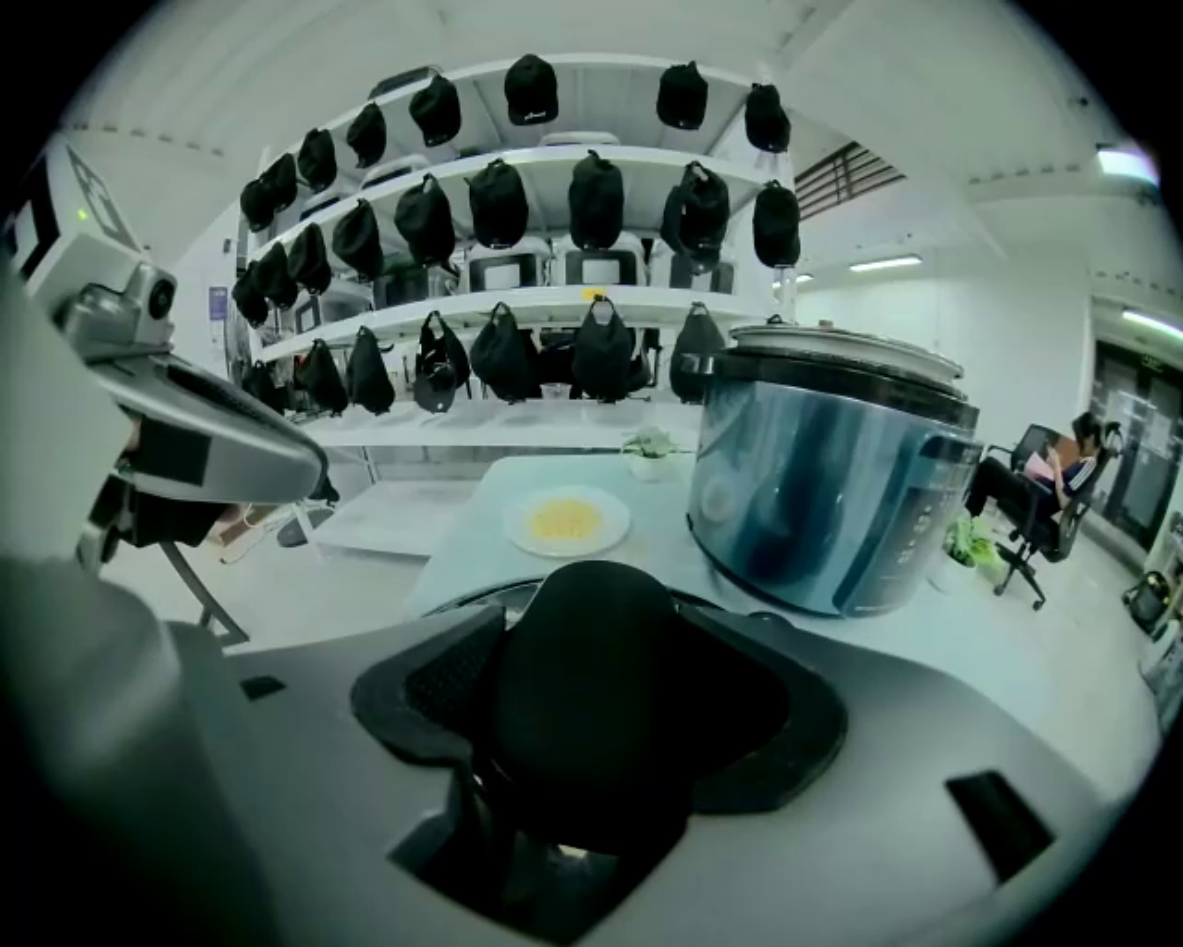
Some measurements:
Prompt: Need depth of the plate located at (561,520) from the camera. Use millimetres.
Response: roughly 335 millimetres

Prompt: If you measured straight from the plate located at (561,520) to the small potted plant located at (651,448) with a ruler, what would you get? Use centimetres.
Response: roughly 18.8 centimetres

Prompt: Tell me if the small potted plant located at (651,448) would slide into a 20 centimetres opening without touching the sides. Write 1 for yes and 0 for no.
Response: 1

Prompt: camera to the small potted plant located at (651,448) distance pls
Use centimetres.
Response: roughly 42.9 centimetres

